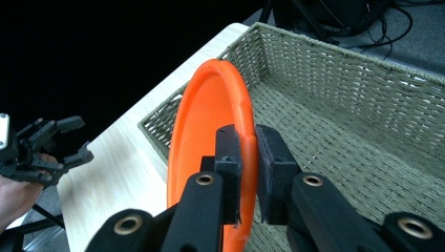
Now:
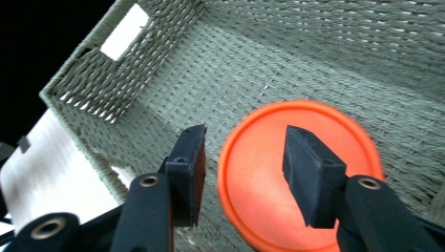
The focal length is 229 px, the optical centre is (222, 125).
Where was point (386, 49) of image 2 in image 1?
[425, 145]
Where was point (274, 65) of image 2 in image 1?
[326, 135]
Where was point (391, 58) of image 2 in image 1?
[430, 152]
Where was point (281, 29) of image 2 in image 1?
[334, 106]
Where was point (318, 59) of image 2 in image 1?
[366, 138]
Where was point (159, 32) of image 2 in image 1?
hidden
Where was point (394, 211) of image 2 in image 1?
on the gripper
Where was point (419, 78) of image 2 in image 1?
out of view
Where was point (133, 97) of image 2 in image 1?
hidden
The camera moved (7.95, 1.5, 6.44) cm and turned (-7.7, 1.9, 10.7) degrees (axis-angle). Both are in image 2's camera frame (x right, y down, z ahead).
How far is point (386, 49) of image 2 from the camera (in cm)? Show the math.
Same point in image 1: (425, 145)
Lens distortion: small
Corrected for the turn = (425, 145) rotated by (7.7, -1.9, -10.7) degrees = (411, 78)
Parallax in y = 78 − 49 = 29 px
Pixels from centre = 78 − 125 = -47 px
Depth = (focal length × move down − pixels from centre × move ahead) ÷ parallax = (229 × 1.5 − (-47) × 6.44) ÷ 29 = (343.5 − (-302.68)) ÷ 29 = 646.18 ÷ 29 = 22.3 cm
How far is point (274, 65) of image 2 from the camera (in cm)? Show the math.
Same point in image 1: (326, 135)
Lens distortion: small
Corrected for the turn = (326, 135) rotated by (7.7, -1.9, -10.7) degrees = (315, 86)
Parallax in x = 315 − 274 = 41 px
Pixels from centre = 315 − 222 = 93 px
Depth = (focal length × move right − pixels from centre × move ahead) ÷ parallax = (229 × 7.95 − 93 × 6.44) ÷ 41 = (1820.55 − 598.92) ÷ 41 = 1221.63 ÷ 41 = 29.8 cm
